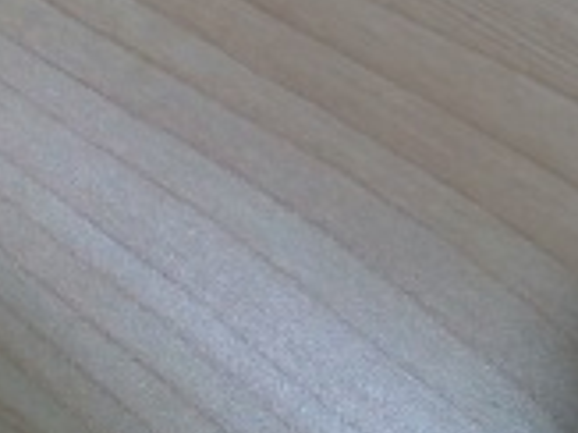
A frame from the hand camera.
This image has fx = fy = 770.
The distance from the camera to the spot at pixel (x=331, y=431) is 10 cm.
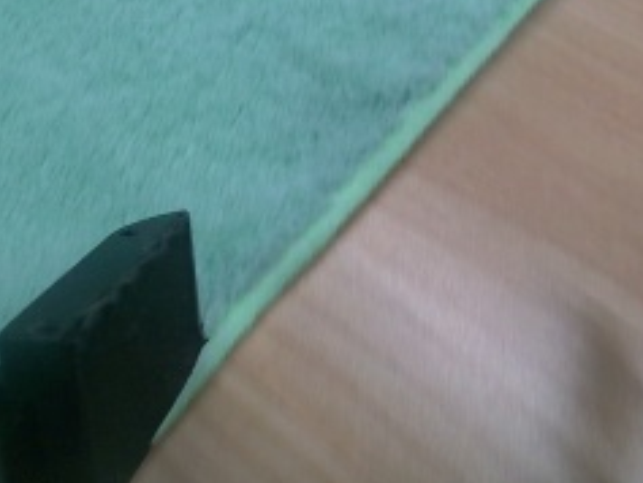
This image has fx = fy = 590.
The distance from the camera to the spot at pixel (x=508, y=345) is 12 cm.
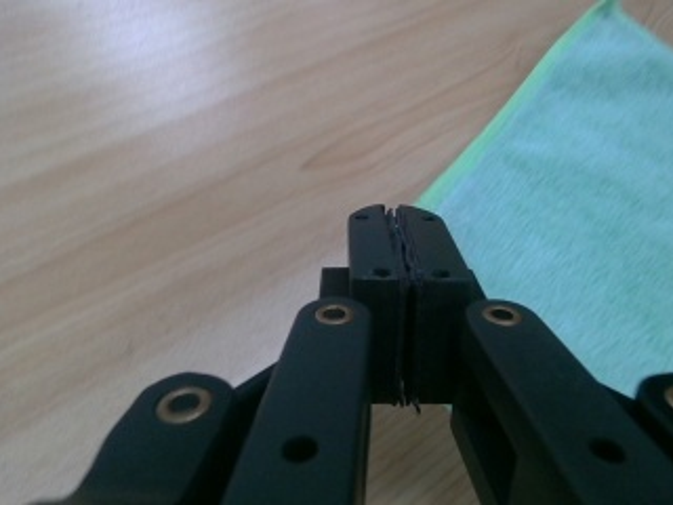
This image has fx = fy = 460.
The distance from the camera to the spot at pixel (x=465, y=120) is 20 cm.
